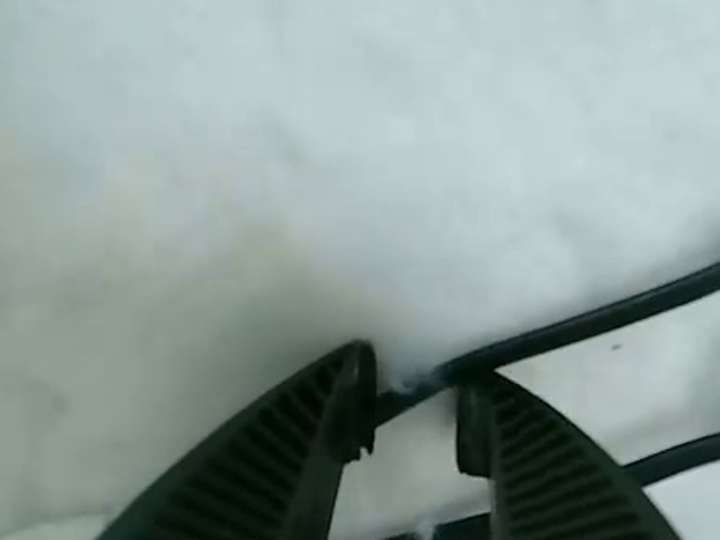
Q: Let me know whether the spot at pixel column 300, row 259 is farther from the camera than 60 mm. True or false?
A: true
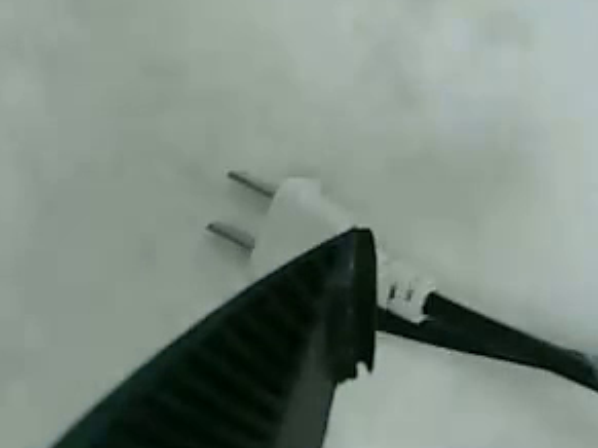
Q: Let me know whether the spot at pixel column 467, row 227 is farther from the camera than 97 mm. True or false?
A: true
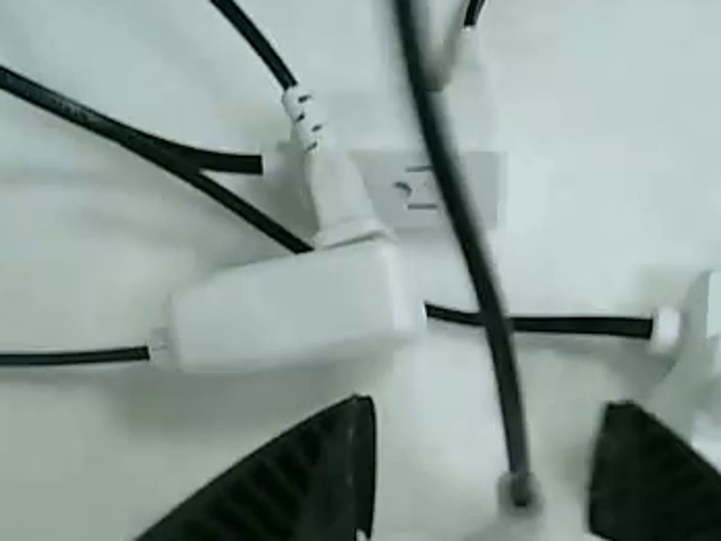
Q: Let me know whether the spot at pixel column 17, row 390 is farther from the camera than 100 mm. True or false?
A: true
